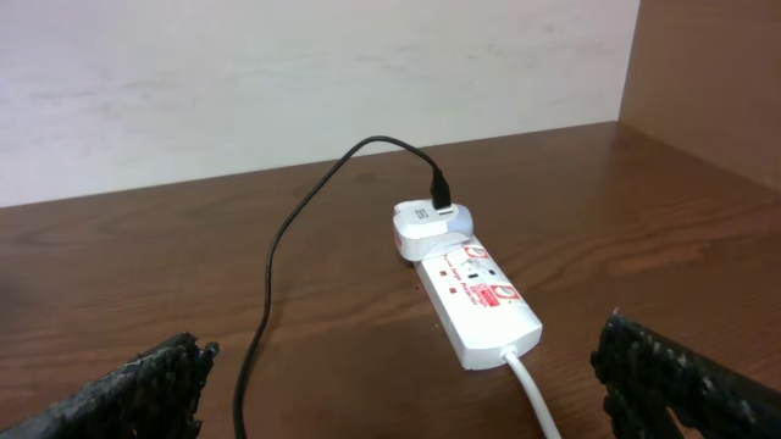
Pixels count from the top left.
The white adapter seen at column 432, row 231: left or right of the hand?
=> Right.
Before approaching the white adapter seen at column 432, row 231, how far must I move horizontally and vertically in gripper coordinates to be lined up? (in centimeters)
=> Right by 3.8 cm, down by 8.1 cm.
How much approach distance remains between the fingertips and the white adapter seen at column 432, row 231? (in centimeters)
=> Roughly 23.4 cm.
